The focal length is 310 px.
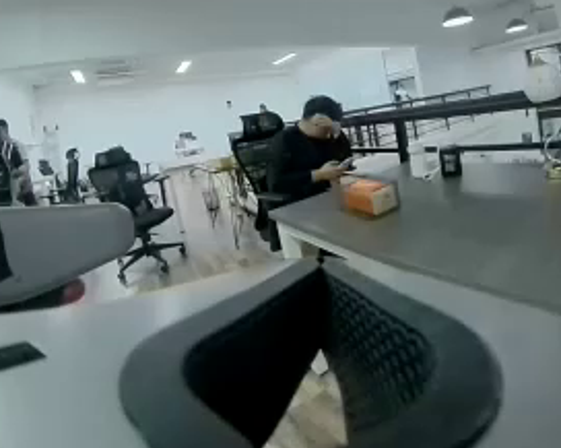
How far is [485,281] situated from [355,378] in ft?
1.689

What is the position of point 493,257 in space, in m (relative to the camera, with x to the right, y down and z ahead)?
(0.408, 0.090, 0.551)

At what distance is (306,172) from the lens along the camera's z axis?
1.601 metres

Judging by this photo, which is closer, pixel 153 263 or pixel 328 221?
pixel 328 221

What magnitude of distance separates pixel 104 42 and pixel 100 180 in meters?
1.703

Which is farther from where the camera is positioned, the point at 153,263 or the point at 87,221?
the point at 153,263

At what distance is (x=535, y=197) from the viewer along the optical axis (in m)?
0.700

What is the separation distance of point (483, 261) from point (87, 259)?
0.637 m

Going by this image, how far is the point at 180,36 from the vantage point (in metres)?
3.330

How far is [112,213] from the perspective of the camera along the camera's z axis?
0.454 ft

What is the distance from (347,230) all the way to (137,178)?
2749mm

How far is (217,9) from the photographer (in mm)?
3281

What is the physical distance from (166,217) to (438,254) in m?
2.589

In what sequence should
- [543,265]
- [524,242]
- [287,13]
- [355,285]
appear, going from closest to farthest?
[355,285]
[543,265]
[524,242]
[287,13]

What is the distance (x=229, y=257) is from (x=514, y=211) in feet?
7.827

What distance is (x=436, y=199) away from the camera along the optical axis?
920 mm

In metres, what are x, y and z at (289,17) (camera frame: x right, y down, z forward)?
(0.057, -2.747, 3.593)

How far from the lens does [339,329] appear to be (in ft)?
0.365

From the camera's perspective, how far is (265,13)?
3.471 meters

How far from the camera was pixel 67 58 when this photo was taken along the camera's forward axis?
2.984 m

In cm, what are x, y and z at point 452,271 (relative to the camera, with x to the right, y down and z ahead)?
(32.0, 10.7, 56.4)

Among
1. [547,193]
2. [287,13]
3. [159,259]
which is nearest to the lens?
[547,193]
